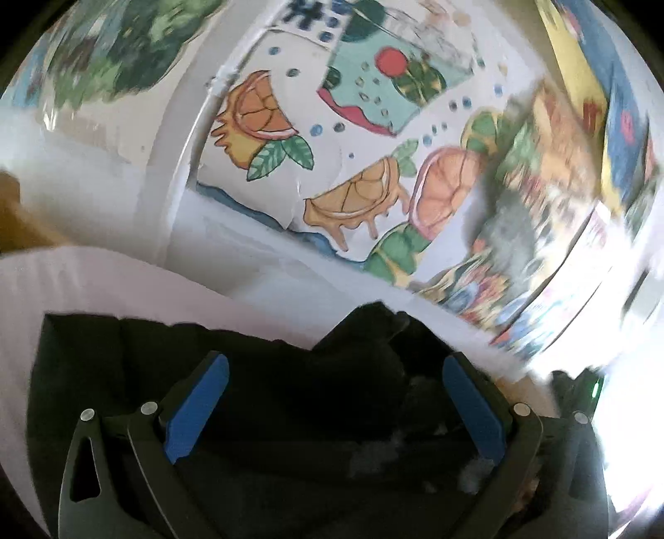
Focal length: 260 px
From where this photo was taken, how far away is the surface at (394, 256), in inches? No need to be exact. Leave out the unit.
10

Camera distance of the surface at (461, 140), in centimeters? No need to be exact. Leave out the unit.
20

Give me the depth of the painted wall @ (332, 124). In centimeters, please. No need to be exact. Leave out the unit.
18

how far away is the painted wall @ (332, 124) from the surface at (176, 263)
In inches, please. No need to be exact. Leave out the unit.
8

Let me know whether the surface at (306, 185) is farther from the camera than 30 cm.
No.

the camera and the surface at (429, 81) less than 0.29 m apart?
Yes.

